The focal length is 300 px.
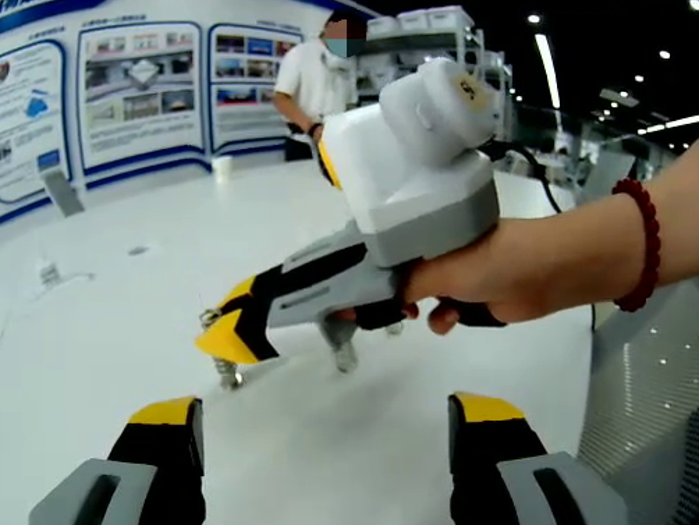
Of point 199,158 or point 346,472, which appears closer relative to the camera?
point 346,472

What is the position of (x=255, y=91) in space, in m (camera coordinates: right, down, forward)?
(-0.765, -1.461, 2.115)

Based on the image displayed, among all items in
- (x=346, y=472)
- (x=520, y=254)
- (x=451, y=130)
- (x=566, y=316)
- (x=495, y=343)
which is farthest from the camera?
(x=566, y=316)

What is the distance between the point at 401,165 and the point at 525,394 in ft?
0.680

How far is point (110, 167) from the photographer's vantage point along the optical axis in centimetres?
145.2

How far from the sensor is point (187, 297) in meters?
0.300

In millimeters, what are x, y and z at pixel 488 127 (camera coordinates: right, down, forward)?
(53, -49, 93)

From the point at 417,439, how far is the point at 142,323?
0.278m

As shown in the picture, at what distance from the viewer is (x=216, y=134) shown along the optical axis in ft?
6.600

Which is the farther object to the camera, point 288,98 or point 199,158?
point 199,158

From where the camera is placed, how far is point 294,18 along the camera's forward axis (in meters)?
2.053

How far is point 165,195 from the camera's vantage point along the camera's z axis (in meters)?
0.772

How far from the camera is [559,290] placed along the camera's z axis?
114 millimetres

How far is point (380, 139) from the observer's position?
10.3 cm

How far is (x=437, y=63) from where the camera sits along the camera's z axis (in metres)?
0.085

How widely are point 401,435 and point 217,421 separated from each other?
12.4 cm

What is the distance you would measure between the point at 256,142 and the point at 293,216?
2.124 m

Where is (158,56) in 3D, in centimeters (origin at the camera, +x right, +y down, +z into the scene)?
(-130.2, -147.2, 137.1)

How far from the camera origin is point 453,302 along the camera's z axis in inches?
6.52

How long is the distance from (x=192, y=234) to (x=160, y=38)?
2.040 meters

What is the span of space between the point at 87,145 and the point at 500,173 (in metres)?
2.530

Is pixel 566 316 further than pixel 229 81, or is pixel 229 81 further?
pixel 229 81

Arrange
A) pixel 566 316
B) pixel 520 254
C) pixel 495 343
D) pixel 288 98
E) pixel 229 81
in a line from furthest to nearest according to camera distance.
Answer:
pixel 229 81 > pixel 288 98 > pixel 566 316 > pixel 495 343 > pixel 520 254
